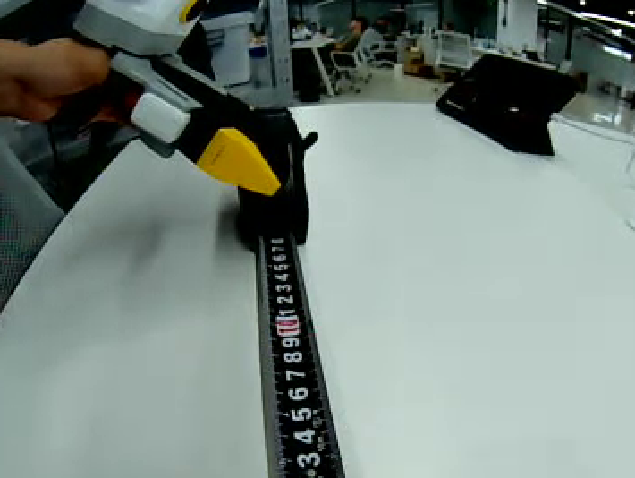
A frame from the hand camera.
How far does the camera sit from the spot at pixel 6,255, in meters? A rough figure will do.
0.28 m, roughly.
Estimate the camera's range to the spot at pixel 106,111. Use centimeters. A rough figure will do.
Maybe 21 cm.
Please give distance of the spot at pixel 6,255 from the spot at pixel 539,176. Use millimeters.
Just about 565 mm.
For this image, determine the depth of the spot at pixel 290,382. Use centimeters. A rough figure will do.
About 14 cm from the camera.
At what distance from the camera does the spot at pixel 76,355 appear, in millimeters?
It's roughly 184 mm from the lens.
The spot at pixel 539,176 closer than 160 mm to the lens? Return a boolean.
False
